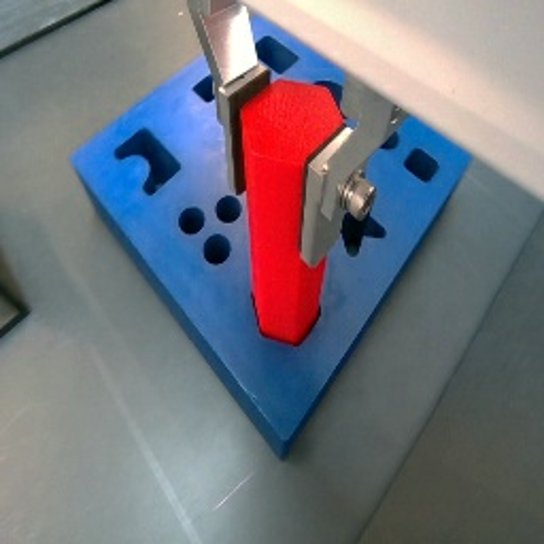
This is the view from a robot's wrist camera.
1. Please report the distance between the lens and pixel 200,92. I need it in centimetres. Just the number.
29.7
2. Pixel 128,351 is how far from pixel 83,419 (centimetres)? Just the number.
4.4
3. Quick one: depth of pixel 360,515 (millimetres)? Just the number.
206
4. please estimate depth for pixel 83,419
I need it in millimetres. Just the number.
228
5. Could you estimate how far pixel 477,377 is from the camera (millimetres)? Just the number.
220
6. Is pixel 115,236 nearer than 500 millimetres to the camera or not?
Yes
